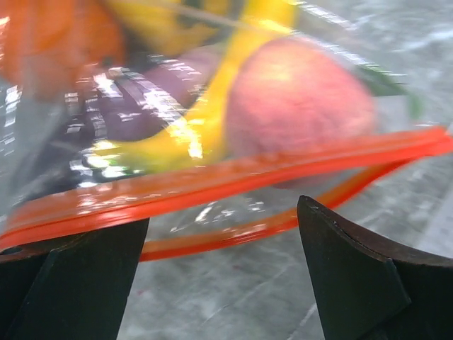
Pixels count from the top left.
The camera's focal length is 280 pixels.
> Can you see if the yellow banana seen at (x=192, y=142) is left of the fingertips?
yes
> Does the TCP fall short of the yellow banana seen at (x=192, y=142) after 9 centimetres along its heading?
no
